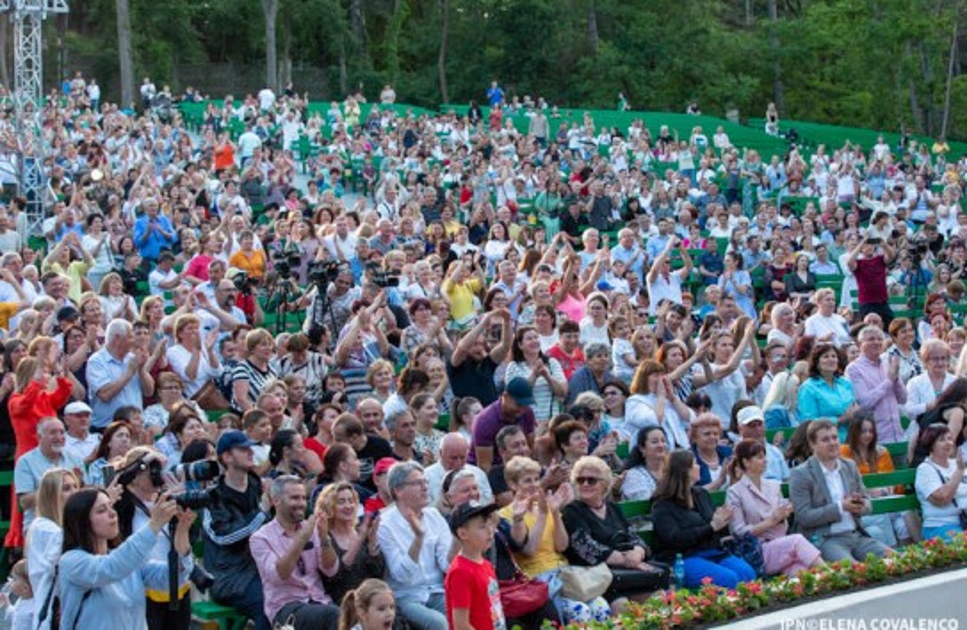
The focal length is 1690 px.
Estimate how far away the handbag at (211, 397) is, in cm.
1282.8
